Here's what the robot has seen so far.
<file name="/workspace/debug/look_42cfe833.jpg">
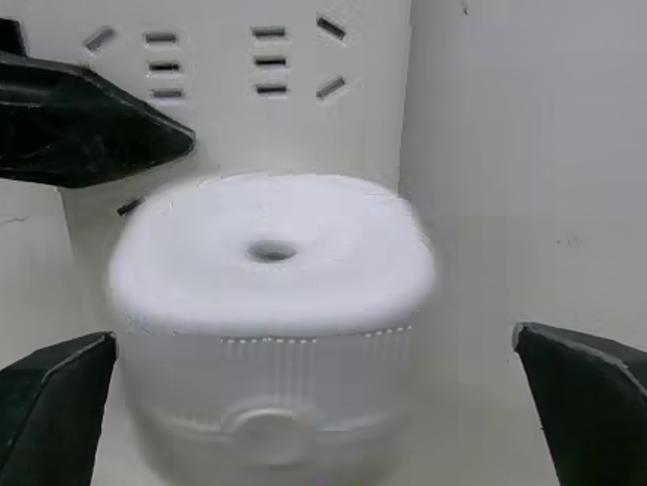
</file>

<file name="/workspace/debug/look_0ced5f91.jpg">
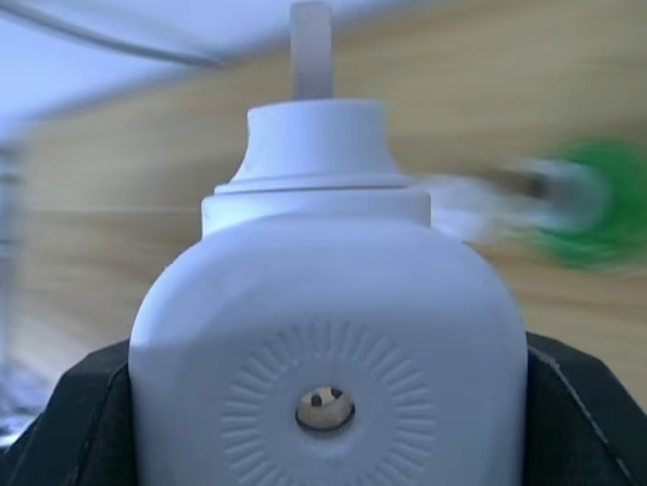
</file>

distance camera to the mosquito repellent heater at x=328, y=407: 0.08 m
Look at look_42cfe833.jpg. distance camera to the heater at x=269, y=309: 0.08 m
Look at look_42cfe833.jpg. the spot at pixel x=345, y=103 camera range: 0.14 m
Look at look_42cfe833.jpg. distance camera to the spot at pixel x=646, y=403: 0.07 m
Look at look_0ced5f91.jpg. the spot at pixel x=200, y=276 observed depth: 0.08 m
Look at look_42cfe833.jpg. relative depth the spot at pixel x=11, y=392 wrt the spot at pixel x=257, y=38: -0.07 m
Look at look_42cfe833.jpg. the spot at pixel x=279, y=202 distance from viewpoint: 0.13 m
